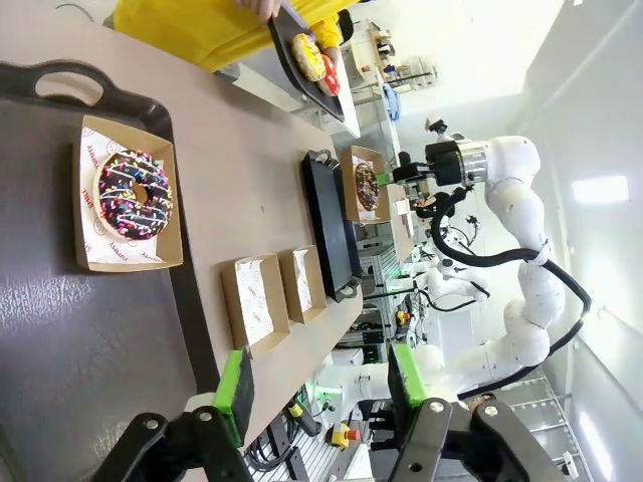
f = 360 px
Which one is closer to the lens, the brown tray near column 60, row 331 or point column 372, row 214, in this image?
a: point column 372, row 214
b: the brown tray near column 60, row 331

b

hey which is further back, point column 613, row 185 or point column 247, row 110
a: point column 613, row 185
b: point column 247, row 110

a

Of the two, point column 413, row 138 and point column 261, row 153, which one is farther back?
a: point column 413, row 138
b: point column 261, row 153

a

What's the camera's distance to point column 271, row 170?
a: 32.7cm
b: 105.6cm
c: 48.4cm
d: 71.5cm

d

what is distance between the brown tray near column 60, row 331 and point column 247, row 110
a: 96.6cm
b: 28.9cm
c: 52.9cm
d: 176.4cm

c

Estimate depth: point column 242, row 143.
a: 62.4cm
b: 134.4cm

a

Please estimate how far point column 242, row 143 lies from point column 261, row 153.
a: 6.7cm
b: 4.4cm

a

